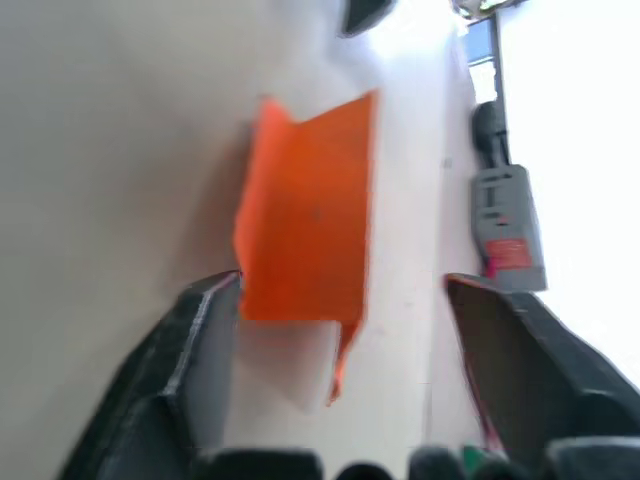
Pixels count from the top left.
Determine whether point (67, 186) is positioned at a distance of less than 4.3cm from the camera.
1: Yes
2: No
2
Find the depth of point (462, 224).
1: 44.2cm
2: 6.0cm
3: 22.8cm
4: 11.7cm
1
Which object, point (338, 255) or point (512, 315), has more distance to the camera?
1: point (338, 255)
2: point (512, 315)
1
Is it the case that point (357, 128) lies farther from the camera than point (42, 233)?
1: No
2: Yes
2
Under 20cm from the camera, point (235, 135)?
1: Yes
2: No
1
